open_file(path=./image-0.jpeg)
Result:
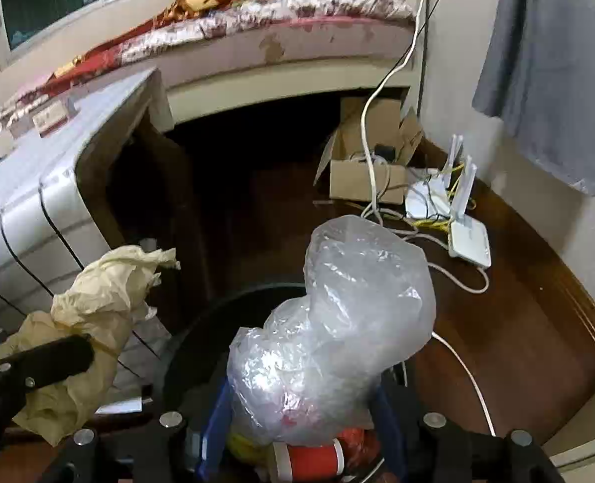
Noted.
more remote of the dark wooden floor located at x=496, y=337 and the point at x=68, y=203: The dark wooden floor located at x=496, y=337
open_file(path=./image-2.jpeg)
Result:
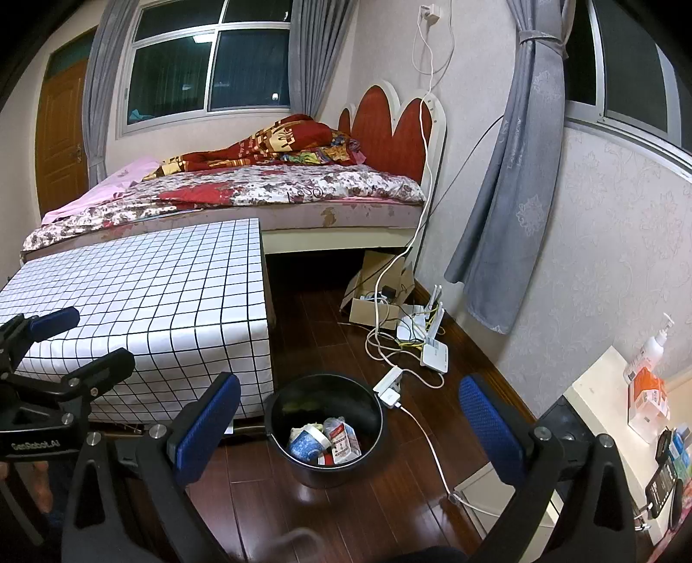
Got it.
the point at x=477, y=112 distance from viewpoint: 29.0 in
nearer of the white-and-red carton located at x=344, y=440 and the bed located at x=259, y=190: The white-and-red carton
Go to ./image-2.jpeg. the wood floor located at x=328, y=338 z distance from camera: 40.3 in
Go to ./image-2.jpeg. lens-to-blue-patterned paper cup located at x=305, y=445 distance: 18.6 in
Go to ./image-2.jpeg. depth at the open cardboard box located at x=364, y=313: 41.9 in
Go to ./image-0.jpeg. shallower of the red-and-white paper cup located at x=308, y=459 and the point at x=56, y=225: The point at x=56, y=225
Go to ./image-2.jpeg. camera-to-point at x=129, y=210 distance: 26.5 in
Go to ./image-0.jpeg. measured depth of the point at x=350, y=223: 4.4 in
